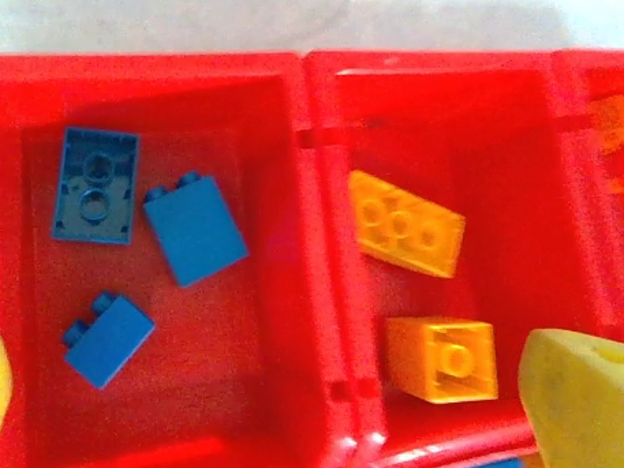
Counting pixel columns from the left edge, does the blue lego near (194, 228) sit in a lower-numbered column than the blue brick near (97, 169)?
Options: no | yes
no
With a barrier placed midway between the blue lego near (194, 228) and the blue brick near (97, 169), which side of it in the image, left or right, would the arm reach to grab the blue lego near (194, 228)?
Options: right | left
right
